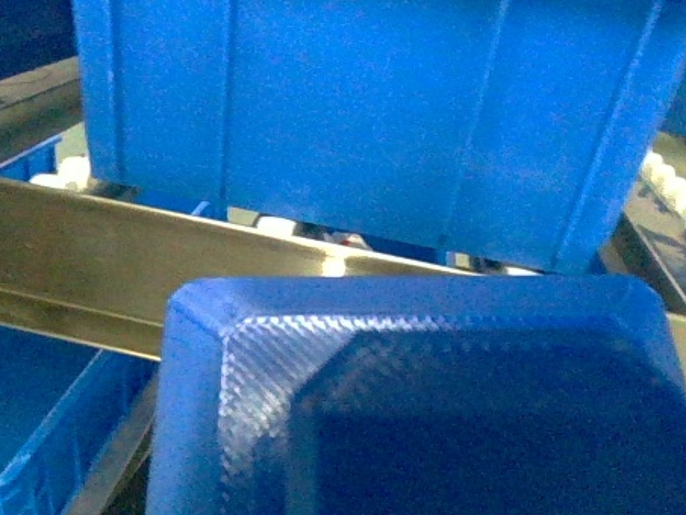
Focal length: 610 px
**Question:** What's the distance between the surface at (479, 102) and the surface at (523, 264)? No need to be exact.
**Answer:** about 99 mm

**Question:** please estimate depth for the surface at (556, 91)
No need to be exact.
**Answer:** about 306 mm

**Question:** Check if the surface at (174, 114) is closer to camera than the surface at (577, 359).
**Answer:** no

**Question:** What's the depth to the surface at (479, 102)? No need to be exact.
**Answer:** about 310 mm

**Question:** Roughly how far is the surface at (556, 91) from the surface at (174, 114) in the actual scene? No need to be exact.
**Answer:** about 202 mm

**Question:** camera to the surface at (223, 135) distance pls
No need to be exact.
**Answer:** about 338 mm

